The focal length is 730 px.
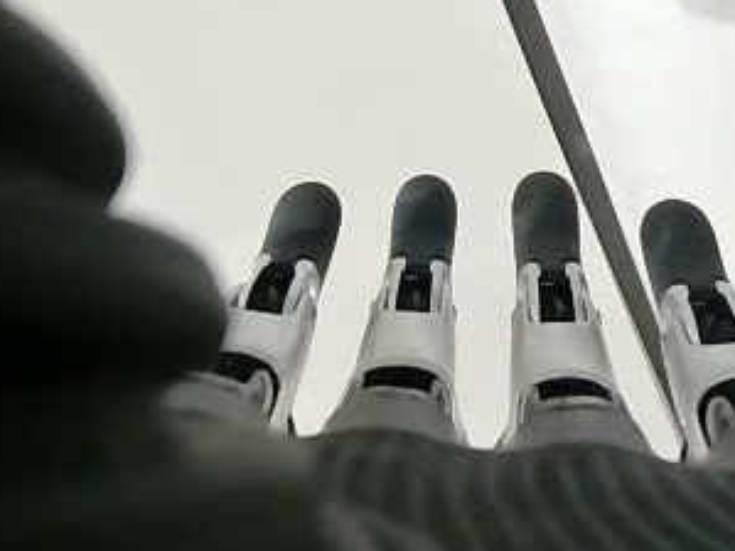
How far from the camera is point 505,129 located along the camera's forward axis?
0.518 m

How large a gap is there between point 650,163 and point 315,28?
356 mm

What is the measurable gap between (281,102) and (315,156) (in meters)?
0.034

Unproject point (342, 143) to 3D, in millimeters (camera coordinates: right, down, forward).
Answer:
(-14, -74, 405)

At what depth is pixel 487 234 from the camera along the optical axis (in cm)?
49.2

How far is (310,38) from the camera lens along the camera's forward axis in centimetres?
39.2

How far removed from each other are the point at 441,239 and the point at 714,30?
0.504 meters

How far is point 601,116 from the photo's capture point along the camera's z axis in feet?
2.021

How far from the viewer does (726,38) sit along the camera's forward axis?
1.715 ft

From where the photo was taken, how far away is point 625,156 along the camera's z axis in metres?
0.624

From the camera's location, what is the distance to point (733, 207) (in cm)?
59.6

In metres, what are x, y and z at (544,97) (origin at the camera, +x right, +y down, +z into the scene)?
(0.141, -0.143, 0.562)

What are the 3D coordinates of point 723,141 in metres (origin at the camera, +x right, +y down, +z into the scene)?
(0.293, -0.110, 0.569)

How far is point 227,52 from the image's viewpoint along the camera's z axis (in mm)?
355

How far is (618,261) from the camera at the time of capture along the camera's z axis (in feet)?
2.093
